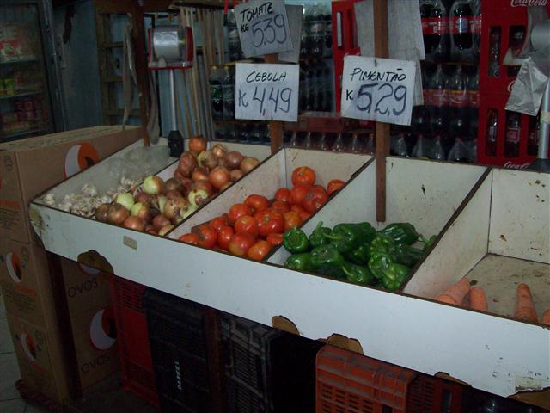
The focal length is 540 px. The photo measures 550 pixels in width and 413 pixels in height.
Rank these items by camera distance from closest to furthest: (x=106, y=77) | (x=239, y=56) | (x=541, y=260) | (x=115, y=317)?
(x=541, y=260) < (x=115, y=317) < (x=239, y=56) < (x=106, y=77)

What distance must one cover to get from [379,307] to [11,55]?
5149 mm

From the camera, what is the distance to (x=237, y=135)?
562cm

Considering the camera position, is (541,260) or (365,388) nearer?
(365,388)

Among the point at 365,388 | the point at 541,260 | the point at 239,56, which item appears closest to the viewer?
the point at 365,388

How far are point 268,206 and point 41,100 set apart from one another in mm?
4303

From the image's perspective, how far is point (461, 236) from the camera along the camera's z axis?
1.63 m

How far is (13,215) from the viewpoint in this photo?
8.01 ft

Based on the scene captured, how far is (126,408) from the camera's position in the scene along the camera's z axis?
2.61 meters

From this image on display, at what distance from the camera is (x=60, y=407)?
2.66m

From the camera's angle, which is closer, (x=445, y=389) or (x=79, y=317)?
(x=445, y=389)

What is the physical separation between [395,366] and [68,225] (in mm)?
1407

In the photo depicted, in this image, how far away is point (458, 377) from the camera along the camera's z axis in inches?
48.3

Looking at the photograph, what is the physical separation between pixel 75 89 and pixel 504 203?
6266mm

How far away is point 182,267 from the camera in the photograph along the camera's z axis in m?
1.76

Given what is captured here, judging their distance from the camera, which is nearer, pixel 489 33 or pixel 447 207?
pixel 447 207

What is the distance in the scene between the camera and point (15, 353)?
296 centimetres

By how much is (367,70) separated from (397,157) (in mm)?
409

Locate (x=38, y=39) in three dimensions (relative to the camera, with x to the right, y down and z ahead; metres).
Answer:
(-2.35, -1.66, 5.39)

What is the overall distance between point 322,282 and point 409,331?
0.25m

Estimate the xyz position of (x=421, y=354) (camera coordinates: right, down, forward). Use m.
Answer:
(0.35, 0.35, 1.28)

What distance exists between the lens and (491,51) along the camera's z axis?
122 inches

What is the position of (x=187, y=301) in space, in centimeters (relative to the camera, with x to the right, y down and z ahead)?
(-33, 36, 205)
